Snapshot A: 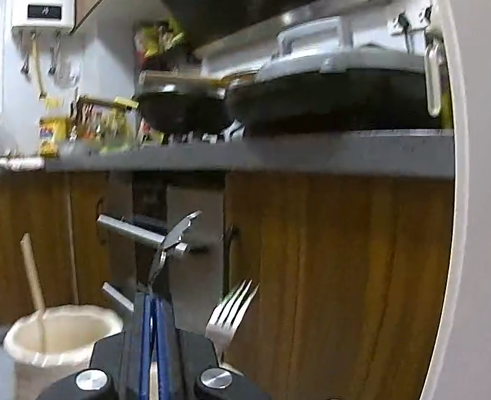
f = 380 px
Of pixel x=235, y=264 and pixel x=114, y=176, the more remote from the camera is pixel x=114, y=176.
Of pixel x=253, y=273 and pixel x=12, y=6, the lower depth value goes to pixel x=253, y=273.
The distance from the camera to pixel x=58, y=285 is 1.5m.
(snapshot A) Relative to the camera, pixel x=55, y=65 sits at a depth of 1.8m.
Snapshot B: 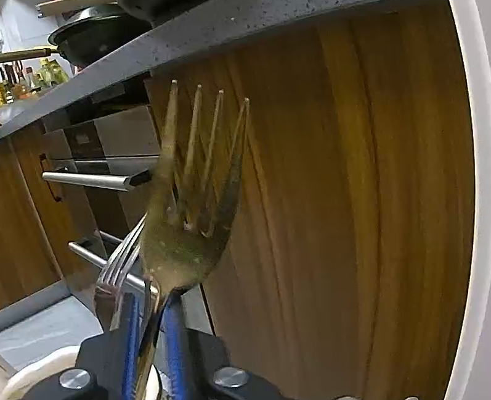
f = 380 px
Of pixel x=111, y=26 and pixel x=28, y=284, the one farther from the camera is pixel x=28, y=284.
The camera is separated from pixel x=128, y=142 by 0.6m.
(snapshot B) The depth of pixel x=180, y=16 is 0.4m.
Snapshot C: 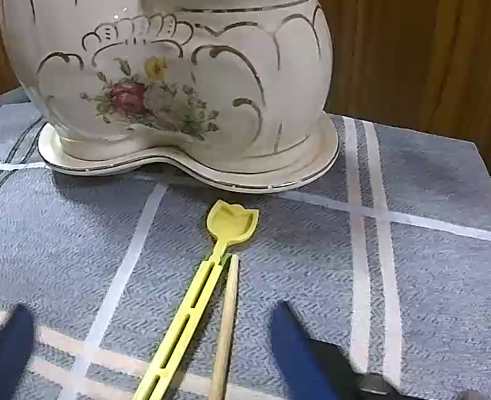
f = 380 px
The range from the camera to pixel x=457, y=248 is 0.2m.
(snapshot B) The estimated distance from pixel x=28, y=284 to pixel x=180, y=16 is 1.4m.
